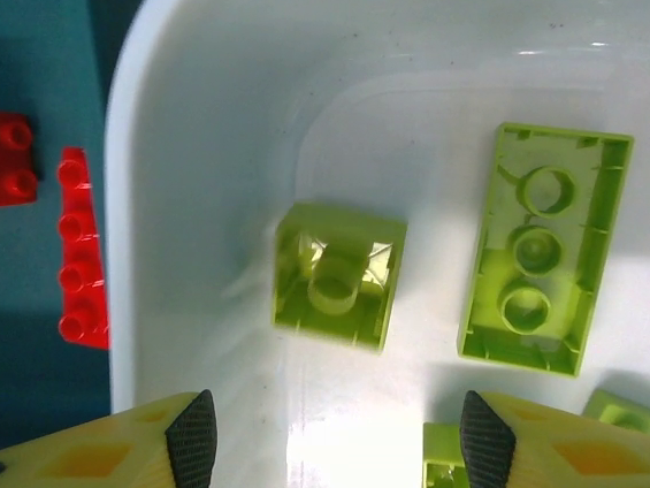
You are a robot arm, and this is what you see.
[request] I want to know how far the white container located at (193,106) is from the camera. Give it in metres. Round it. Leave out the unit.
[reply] 0.09
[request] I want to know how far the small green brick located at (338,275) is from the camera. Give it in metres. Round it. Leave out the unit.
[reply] 0.12
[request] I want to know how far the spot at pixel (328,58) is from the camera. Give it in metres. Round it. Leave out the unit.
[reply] 0.12
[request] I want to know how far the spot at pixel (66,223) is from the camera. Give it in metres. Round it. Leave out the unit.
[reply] 0.14
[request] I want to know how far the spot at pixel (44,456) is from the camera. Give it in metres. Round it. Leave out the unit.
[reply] 0.06
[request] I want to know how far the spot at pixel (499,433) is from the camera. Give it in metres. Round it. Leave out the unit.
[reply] 0.07
